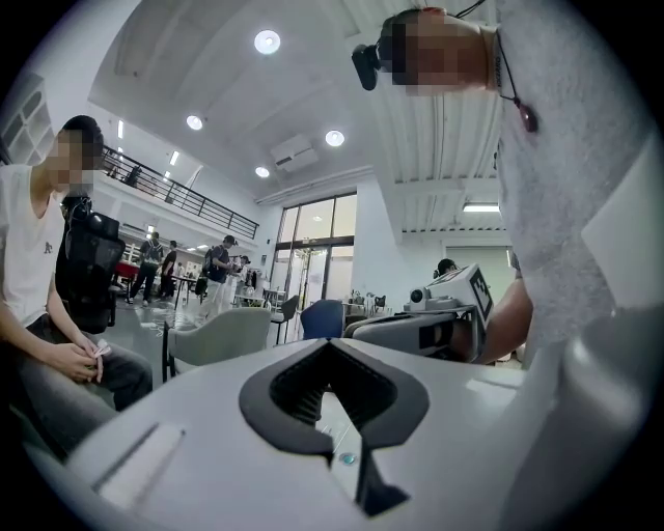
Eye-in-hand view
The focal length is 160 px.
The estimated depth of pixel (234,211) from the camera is 17.0 feet.
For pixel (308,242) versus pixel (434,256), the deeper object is pixel (308,242).
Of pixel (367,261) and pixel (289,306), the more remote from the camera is pixel (367,261).
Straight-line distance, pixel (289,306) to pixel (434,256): 10.8 feet.
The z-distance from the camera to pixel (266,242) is 19.2 feet.
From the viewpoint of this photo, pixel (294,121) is 10.7 feet away.
